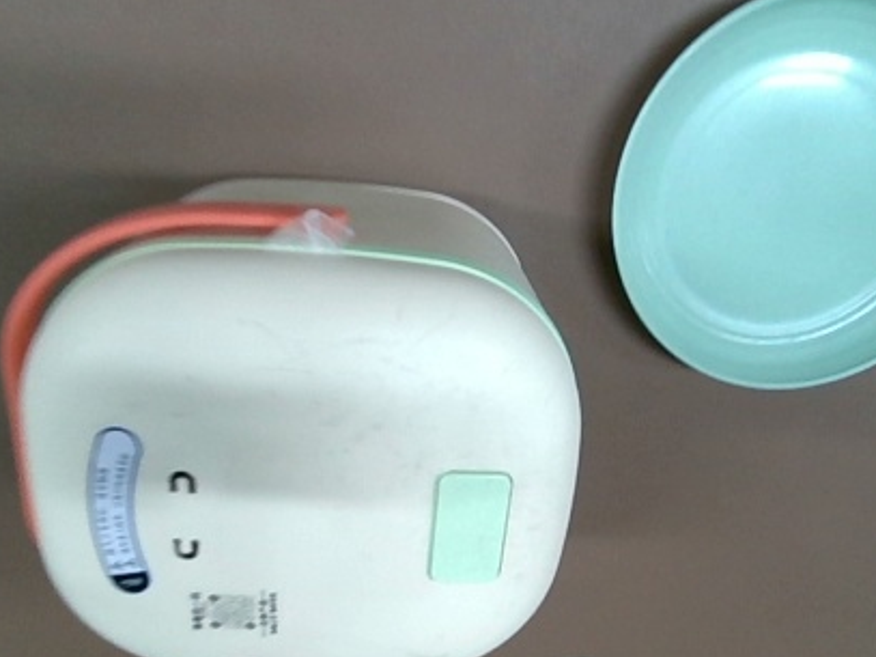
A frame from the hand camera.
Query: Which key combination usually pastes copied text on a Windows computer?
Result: Ctrl+V
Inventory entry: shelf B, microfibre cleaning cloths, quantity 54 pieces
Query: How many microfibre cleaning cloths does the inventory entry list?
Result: The entry lists 54 pieces.
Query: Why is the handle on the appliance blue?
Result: The handle isn't blue; it is an orange-red colour.
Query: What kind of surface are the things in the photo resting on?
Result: They are resting on a plain brownish-grey surface.
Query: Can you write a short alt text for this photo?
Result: A pale rounded appliance with a carrying handle sits beside a round dish, seen from above.
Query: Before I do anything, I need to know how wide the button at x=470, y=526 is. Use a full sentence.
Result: Measured across, the button at x=470, y=526 comes to 2.6 cm.
